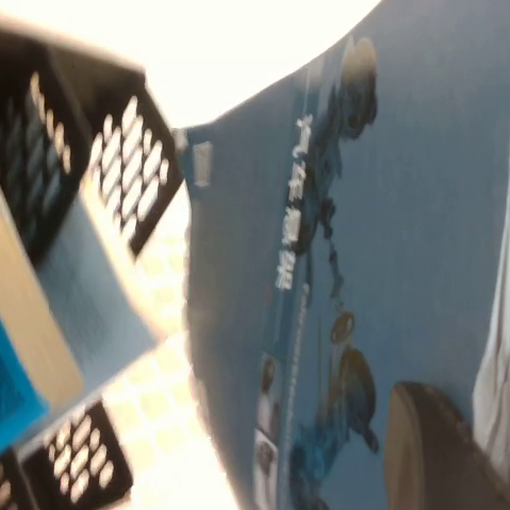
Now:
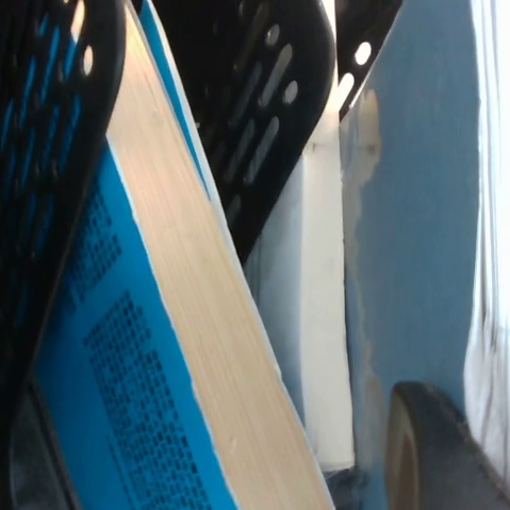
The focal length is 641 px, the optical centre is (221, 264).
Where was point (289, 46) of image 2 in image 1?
[56, 124]
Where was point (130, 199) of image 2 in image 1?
out of view
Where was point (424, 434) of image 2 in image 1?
on the gripper
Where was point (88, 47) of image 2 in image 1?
out of view
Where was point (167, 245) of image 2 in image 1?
out of view
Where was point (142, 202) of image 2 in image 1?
out of view
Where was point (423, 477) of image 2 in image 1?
on the gripper
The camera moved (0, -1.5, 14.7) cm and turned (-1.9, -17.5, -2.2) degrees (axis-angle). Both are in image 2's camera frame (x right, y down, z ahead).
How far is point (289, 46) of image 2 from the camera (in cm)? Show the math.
In image 1: (56, 124)
Lens distortion: small
Without the rotation = (56, 124) rotated by (1.9, 17.5, 2.2) degrees = (261, 103)
Parallax in y = 103 - 46 = 57 px
Pixels from centre = 103 - 264 = -161 px
Depth = (focal length * move down - pixels from centre * move ahead) / parallax = (641 * (-1.5) - (-161) * 14.7) / 57 = (-961.5 - (-2366.7)) / 57 = 1405.2 / 57 = 24.7 cm
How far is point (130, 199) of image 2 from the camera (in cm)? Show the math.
In image 1: out of view, so can't triangulate
Estimated depth: about 17.3 cm
